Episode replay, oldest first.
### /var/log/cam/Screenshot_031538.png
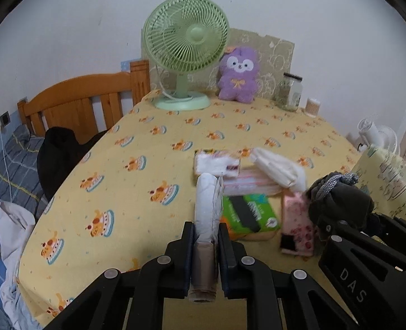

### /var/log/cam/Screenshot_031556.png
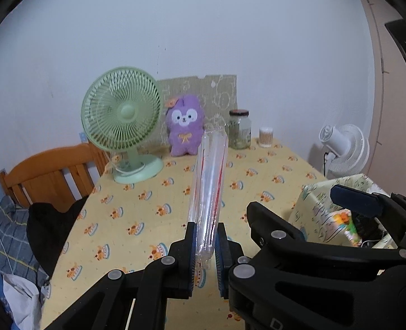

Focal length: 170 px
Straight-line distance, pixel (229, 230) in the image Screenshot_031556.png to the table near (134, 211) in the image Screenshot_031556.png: 8.7 inches.
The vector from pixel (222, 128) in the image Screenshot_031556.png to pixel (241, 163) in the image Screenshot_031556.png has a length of 9.0 inches.
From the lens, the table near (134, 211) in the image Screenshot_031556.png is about 14.6 inches away.
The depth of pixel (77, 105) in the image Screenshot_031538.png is 25.1 inches.
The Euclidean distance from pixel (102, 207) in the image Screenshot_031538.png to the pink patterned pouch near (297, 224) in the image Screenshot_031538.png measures 9.2 inches.
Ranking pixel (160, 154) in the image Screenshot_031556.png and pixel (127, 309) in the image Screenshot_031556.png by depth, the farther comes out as pixel (160, 154) in the image Screenshot_031556.png.
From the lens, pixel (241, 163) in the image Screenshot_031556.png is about 21.2 inches away.
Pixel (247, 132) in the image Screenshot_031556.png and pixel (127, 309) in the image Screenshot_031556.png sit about 24.6 inches from each other.
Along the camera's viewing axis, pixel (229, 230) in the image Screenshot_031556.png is 11.8 inches out.
